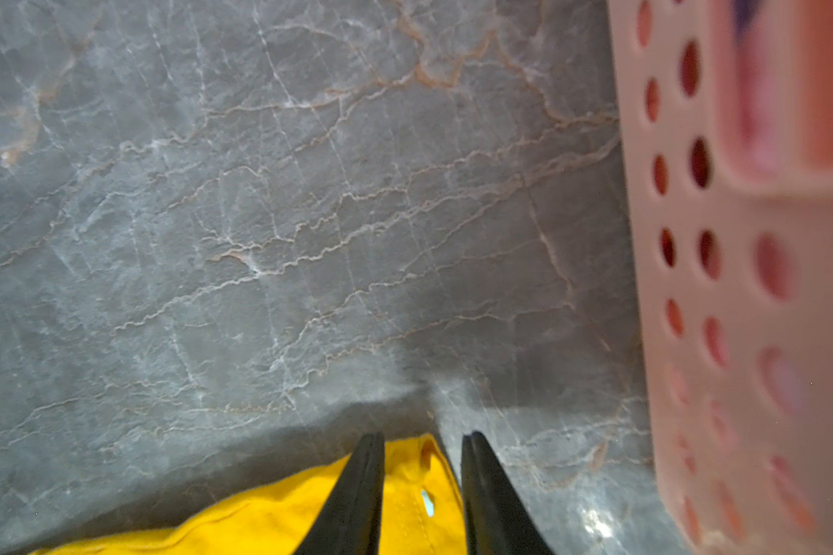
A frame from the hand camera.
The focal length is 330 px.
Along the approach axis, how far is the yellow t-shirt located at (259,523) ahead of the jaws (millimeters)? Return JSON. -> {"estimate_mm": 6}
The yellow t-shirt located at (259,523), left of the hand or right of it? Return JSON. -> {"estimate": "left"}
